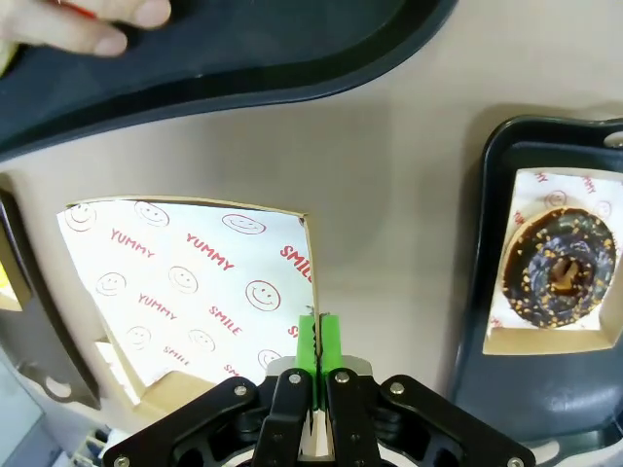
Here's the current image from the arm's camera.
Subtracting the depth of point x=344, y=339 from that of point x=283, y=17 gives -0.108 meters.
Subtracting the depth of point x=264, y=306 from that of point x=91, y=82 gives 0.088 meters.
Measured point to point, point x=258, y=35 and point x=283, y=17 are 0.021 meters apart.
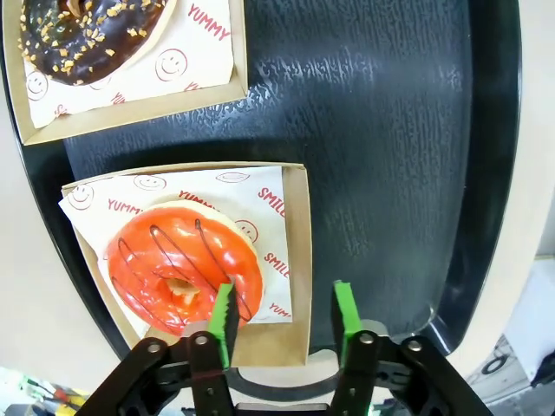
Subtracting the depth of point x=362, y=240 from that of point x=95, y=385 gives 0.116 meters.
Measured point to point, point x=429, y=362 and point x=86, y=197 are 0.174 meters apart.
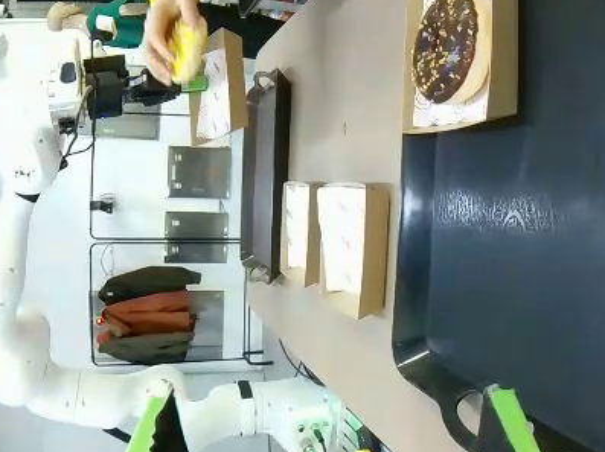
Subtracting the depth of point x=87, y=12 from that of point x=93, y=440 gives 1.343 meters.
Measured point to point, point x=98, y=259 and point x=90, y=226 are 0.278 meters apart.
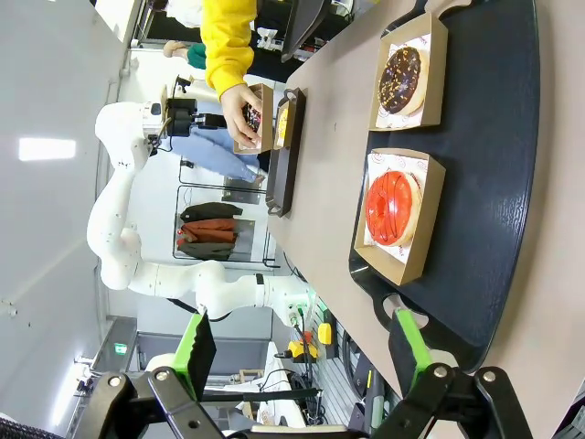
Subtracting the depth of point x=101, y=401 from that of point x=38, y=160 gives 2.082 meters.
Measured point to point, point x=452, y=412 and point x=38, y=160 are 3.076 meters apart.
